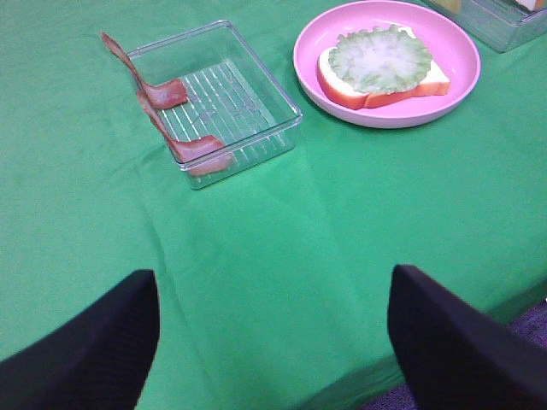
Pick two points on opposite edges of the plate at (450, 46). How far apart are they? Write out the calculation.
Real span ≈ 20.8 cm
Edges: (293, 64), (479, 64)
Apparent span = 479 − 293 = 186 px
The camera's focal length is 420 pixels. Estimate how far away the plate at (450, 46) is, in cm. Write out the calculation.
Distance = focal length × real span ÷ apparent span = 420 × 20.8 ÷ 186 = 47.0 cm
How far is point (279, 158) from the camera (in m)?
0.45
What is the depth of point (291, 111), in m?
0.43
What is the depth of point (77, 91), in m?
0.52
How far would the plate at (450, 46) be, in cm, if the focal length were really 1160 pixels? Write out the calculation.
Distance = focal length × real span ÷ apparent span = 1160 × 20.8 ÷ 186 = 129.7 cm
